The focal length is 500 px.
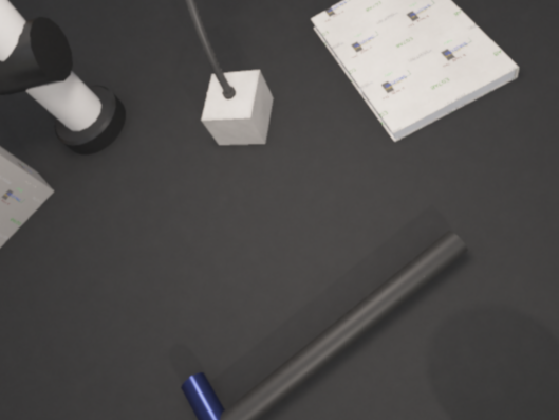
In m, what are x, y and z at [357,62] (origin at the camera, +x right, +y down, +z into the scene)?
(0.092, -0.176, 0.605)

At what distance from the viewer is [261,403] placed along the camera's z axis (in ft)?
1.549

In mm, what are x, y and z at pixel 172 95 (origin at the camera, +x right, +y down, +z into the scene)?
(-150, -161, 692)

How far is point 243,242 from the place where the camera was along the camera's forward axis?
570mm

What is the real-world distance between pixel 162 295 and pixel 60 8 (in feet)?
1.952

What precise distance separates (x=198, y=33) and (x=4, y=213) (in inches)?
14.06

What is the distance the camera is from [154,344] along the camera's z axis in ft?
1.801

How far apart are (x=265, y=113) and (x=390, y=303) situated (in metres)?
0.270

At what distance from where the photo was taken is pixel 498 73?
550mm

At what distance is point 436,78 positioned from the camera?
56.7cm

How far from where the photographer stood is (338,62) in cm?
63.5

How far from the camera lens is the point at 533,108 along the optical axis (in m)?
0.543

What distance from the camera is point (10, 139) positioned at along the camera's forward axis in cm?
75.1

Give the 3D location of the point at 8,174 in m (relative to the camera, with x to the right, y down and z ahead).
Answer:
(-0.344, -0.045, 0.612)

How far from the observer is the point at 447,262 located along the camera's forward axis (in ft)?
1.588
